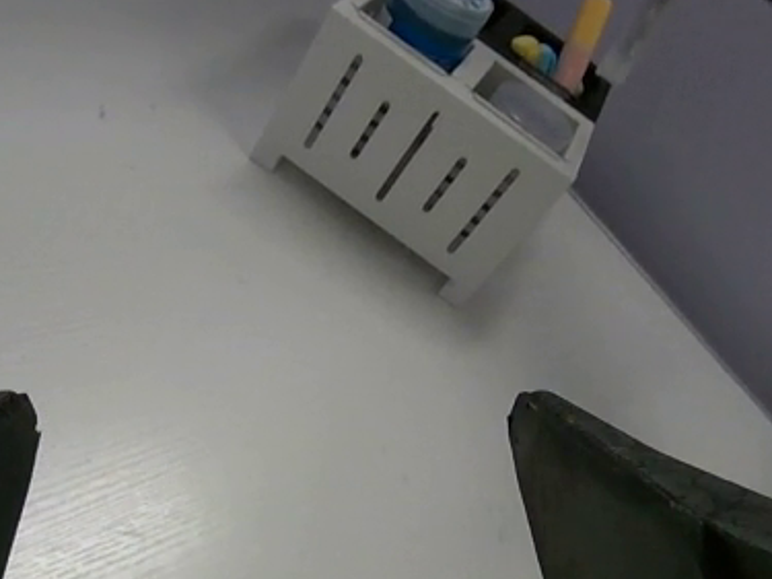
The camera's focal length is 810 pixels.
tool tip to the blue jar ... 0.42 m.
